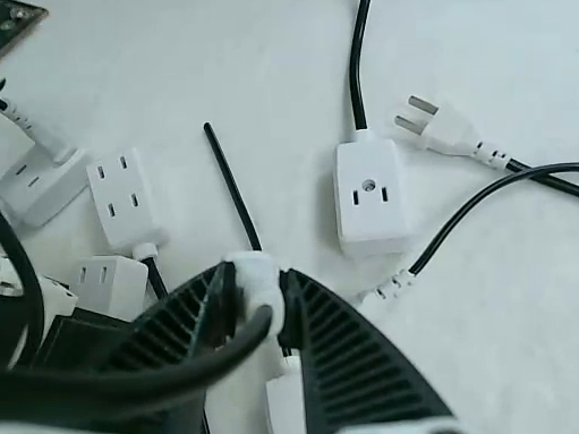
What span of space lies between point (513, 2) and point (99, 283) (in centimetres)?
23.7

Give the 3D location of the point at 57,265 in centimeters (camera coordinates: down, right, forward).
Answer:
(2.4, -11.5, 25.0)

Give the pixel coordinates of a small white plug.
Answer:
[250, 264]

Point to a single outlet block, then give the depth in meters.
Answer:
(372,190), 0.214 meters

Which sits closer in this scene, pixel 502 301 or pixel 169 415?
pixel 169 415

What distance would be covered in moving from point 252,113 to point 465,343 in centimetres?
14.7

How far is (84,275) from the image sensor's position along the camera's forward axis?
9.19 inches

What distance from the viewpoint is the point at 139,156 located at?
0.810ft

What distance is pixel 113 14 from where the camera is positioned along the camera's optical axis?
0.318m

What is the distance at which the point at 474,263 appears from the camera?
8.39 inches

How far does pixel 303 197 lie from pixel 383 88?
0.068 meters

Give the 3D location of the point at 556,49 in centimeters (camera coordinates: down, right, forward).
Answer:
(-7.7, 12.2, 24.2)

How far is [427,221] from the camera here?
22.3cm

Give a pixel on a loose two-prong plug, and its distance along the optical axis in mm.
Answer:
(441, 128), 220 mm

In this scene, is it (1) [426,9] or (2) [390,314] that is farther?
(1) [426,9]

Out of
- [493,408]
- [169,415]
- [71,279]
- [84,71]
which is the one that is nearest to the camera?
[169,415]

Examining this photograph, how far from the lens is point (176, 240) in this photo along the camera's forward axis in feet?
0.801

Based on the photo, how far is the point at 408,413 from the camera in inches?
3.35

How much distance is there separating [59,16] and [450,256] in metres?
0.285

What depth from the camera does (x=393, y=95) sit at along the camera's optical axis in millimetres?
251
